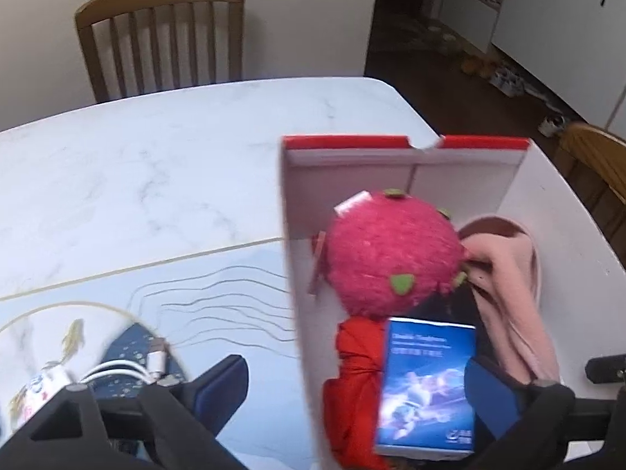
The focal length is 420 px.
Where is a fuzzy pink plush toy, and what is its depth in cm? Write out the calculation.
Location: (395, 250)
Edges: (328, 280), (450, 224)
Size in the image = √((450 - 328)² + (280 - 224)²) = 134 px
Actual size ≈ 8.6 cm
Distance = focal length × actual size / size in the image = 420 × 8.6 / 134 = 27.0 cm
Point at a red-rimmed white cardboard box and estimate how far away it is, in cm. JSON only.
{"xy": [591, 308], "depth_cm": 26.4}
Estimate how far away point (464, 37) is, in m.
2.395
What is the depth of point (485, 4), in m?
2.115
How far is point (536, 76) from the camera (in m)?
1.965
